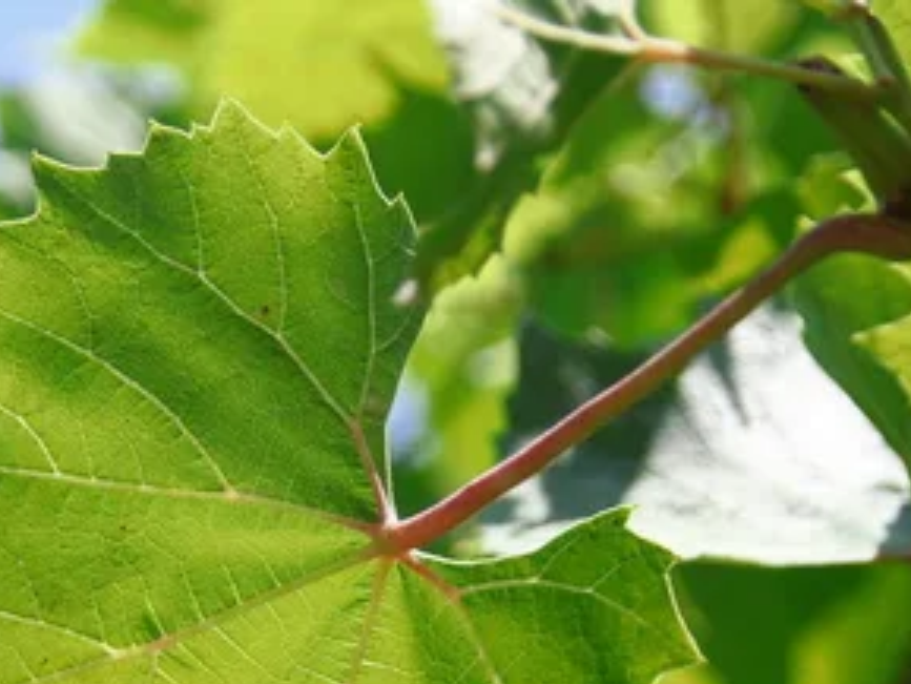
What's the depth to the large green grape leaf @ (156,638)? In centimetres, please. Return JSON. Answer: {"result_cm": 36.8}
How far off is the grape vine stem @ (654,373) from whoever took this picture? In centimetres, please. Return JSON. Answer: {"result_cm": 35.8}
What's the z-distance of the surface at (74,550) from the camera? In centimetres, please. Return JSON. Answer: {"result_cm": 36.3}
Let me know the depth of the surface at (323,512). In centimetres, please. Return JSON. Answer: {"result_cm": 37.6}
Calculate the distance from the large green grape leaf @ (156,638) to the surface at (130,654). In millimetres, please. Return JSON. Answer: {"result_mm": 4}
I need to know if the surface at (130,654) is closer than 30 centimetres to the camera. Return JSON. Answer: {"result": false}
